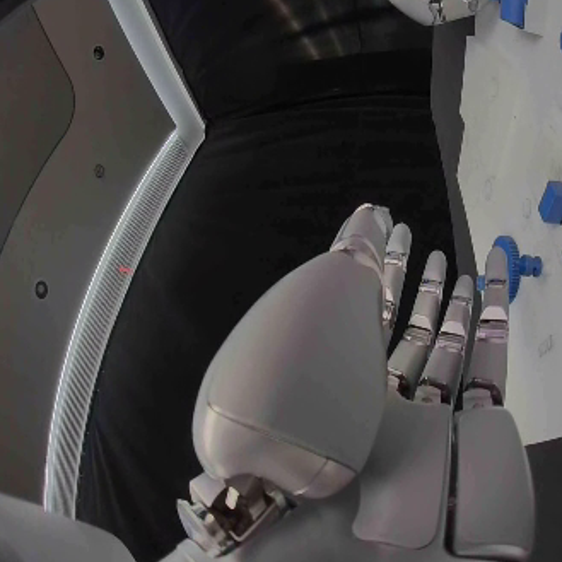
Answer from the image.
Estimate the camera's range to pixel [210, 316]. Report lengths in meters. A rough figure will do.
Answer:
0.91 m
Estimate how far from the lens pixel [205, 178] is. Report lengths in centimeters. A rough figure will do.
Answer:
132 cm
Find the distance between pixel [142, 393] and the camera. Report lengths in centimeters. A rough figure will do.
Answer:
92 cm
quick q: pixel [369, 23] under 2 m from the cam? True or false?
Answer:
True
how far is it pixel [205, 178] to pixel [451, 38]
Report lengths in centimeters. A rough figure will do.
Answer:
134 cm
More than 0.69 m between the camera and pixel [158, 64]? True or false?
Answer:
True
